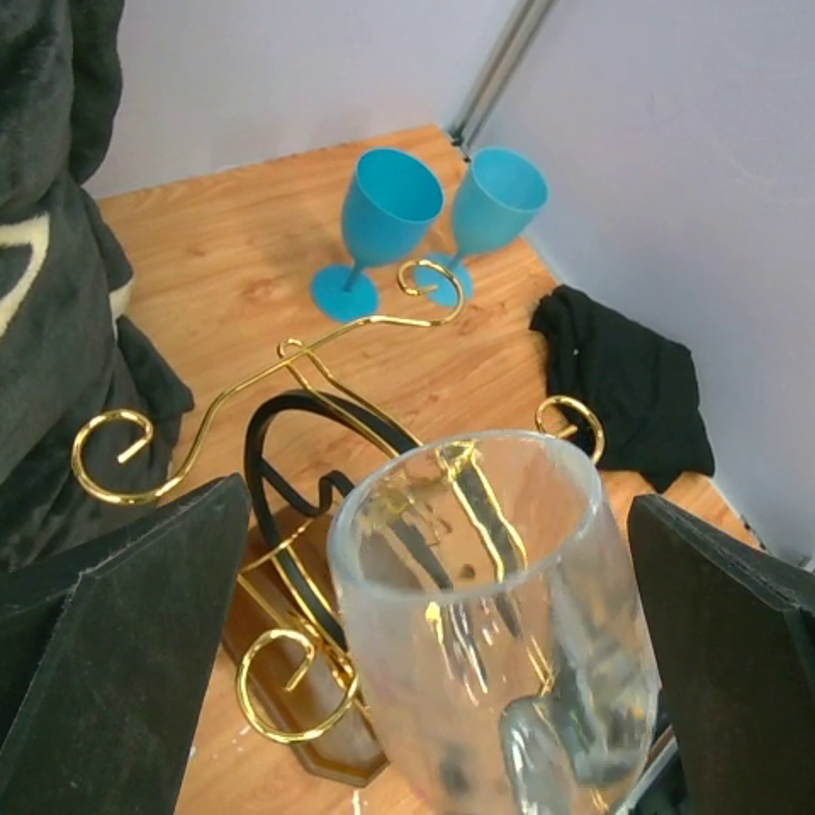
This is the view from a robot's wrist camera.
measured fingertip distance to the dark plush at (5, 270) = 0.21 m
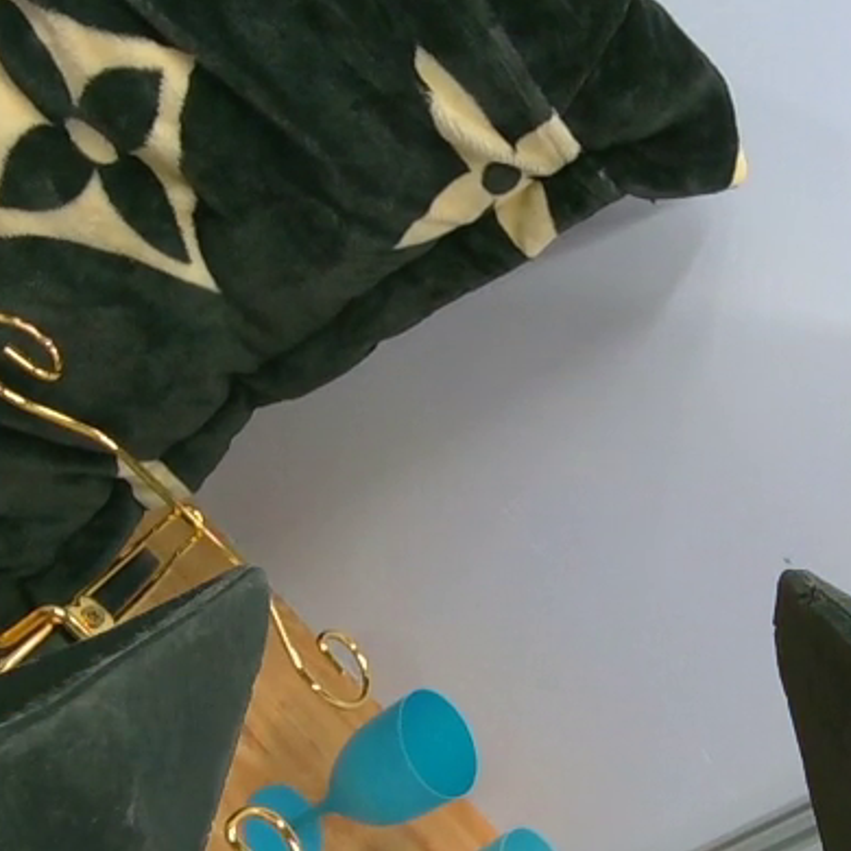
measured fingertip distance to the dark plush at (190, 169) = 0.34 m
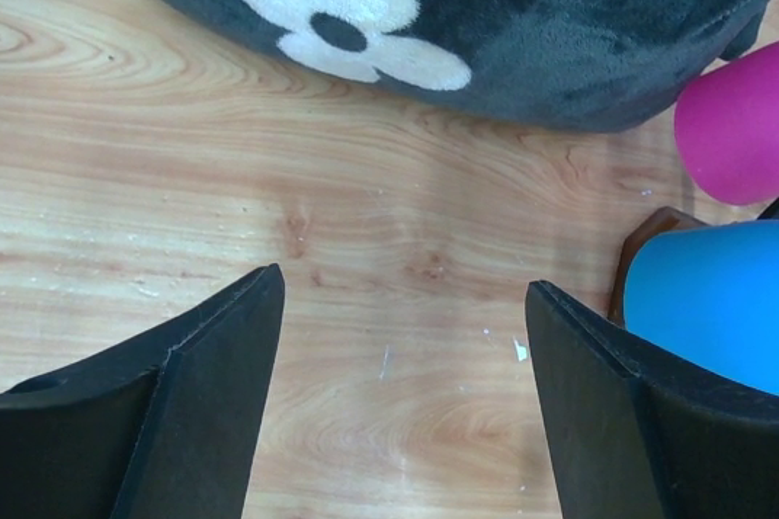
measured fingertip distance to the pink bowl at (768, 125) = 0.23 m
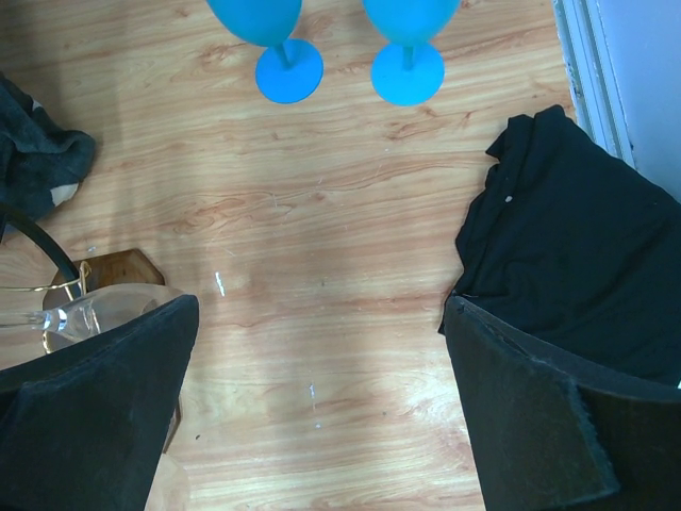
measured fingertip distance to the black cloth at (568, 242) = 0.28 m
